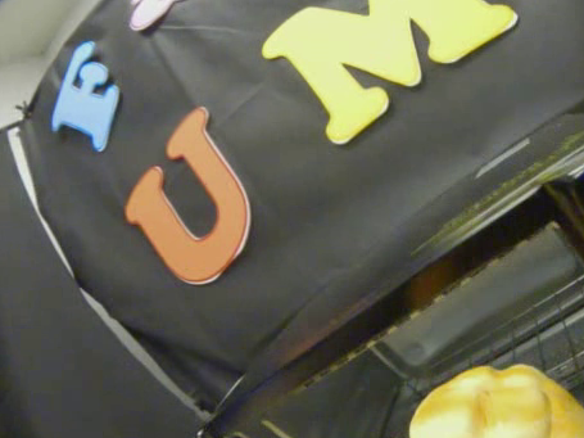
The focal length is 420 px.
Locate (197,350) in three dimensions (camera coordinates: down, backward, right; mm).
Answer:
(317, -916, -248)

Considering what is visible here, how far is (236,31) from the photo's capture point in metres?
0.735

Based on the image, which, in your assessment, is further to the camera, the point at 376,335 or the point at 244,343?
the point at 244,343

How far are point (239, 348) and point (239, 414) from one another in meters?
0.639

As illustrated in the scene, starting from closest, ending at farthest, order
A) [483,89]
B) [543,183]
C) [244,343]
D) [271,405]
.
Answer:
[543,183]
[271,405]
[483,89]
[244,343]

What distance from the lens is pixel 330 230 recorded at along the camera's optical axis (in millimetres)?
698

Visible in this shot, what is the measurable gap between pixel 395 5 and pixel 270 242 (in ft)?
1.648

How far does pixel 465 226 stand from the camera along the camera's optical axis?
0.152 meters

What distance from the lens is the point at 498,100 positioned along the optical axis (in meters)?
0.532

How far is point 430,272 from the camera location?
151 millimetres

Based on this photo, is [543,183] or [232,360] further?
[232,360]

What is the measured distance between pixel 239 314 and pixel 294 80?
50.2 cm

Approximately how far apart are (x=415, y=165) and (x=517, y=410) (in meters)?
0.554

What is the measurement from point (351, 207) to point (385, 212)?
0.196ft

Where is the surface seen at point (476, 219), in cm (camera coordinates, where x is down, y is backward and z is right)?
(-0.1, -14.7, 7.1)

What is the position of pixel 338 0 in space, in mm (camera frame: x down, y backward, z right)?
(-432, -639, 23)

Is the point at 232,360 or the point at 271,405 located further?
the point at 232,360

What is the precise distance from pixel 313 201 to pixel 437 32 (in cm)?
36.6

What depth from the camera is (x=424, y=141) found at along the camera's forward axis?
1.967ft

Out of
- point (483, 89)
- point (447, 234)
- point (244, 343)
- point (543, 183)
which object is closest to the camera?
point (543, 183)

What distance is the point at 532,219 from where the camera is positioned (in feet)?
0.429

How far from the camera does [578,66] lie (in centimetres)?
46.0

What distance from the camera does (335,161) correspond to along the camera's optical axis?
0.674 m
